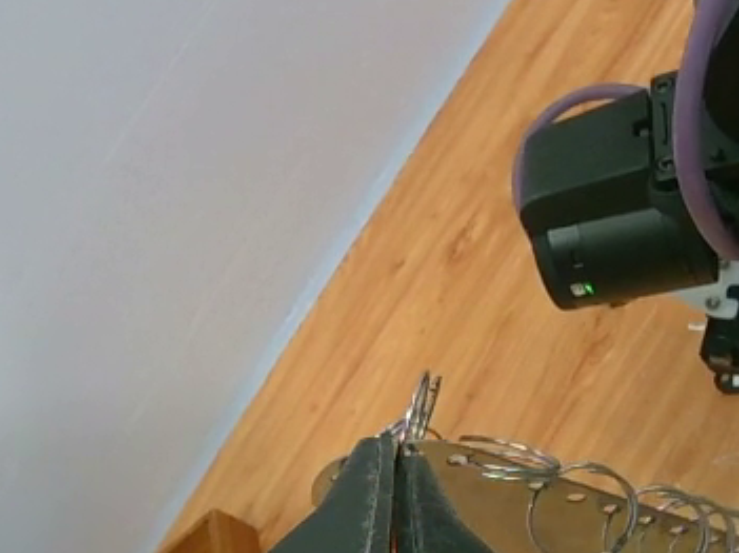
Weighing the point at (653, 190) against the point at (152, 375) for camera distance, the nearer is the point at (653, 190).
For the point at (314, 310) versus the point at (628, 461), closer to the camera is the point at (628, 461).
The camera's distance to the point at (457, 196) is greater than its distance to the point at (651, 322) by 22.8 cm.
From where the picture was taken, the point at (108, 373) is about 74.5 cm away.
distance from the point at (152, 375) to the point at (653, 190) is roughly 58.9 cm
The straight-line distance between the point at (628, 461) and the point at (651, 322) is 9.8 cm.
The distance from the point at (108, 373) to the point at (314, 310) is 20.4 cm.
